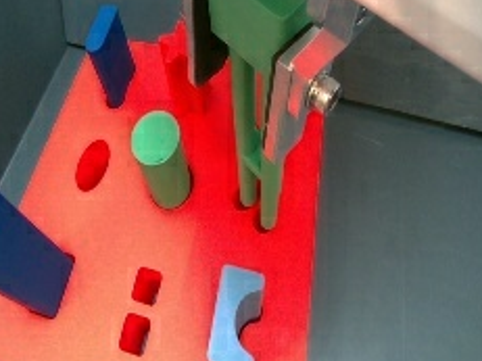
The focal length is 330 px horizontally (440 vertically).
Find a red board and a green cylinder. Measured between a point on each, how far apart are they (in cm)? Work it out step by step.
Red board: pixel (113, 228), depth ≈ 24.7 cm
Green cylinder: pixel (155, 140), depth ≈ 21.4 cm
Difference across the image ≈ 6.1 cm
Depth difference = 24.7 - 21.4 = 3.3 cm
Straight-line distance = √(difference across the image² + depth difference²) = √(6.1² + 3.3²) = 6.9 cm
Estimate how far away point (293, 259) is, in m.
0.229
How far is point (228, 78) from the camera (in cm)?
29.7
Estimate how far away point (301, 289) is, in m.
0.221
